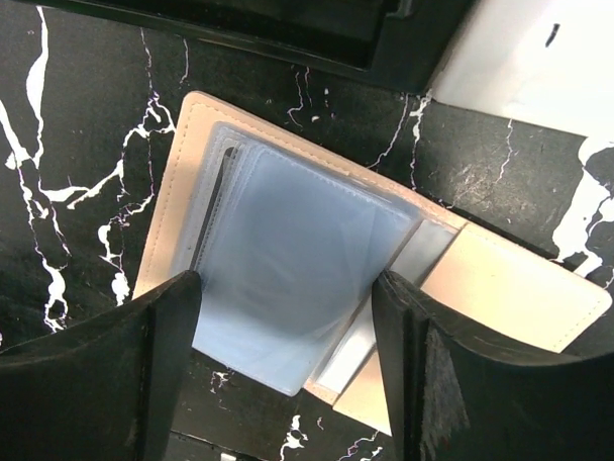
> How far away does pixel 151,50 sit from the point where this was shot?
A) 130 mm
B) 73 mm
A) 130 mm
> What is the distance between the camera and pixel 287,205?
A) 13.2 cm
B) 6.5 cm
A) 13.2 cm
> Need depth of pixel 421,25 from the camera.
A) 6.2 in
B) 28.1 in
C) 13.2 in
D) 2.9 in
D) 2.9 in
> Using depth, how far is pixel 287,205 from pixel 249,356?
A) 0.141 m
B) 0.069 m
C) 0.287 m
B) 0.069 m
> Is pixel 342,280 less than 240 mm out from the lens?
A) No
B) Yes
B) Yes
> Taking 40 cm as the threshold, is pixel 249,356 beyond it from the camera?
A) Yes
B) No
B) No
